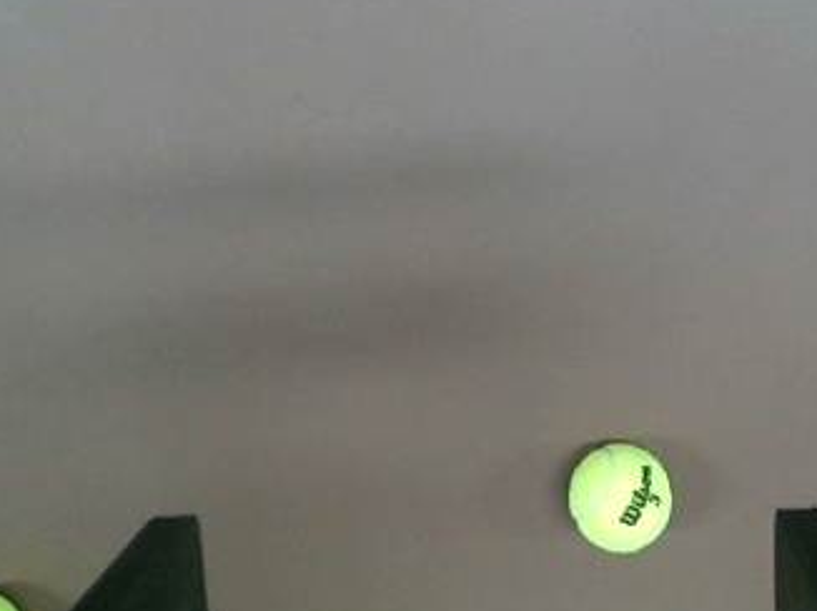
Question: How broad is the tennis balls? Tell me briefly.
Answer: Edge to edge, the tennis balls spans 6.9 cm.

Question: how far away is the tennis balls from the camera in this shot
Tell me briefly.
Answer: Measured from the camera, the tennis balls is 61.8 cm away.

